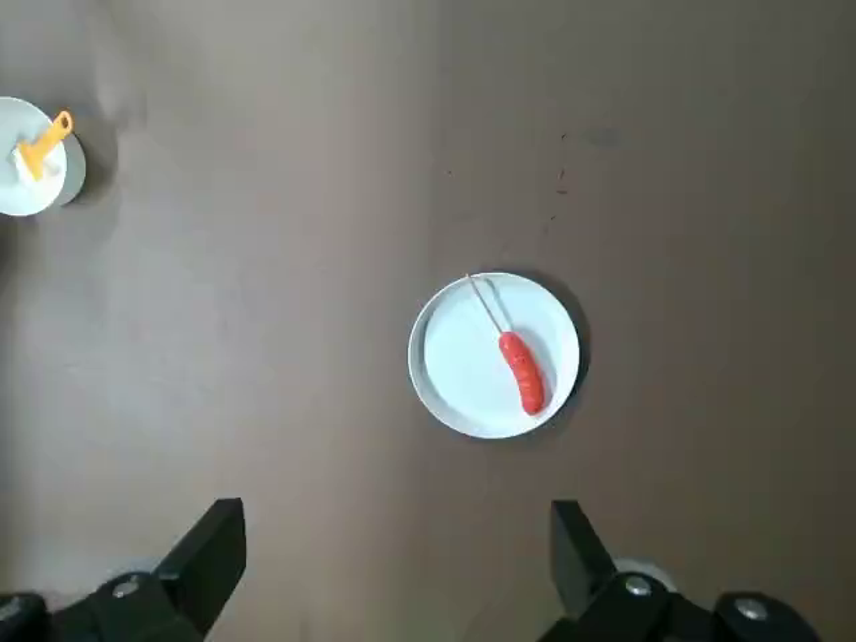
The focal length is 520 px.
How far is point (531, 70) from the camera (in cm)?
52.2
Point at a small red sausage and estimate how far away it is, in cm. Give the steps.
Pixel: (515, 351)
Opposite edges: (508, 331), (540, 411)
Apparent size = sqrt((540 - 508)**2 + (411 - 331)**2) = 86 px
Actual size ~ 9.4 cm
Depth = focal length * actual size / apparent size = 520 * 9.4 / 86 = 56.8 cm
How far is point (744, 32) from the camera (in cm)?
50.1
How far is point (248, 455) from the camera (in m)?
0.619
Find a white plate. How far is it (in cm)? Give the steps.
Pixel: (462, 377)
Opposite edges: (408, 355), (579, 355)
Apparent size = 579 - 408 = 171 px
Actual size ~ 18.4 cm
Depth = focal length * actual size / apparent size = 520 * 18.4 / 171 = 56.0 cm
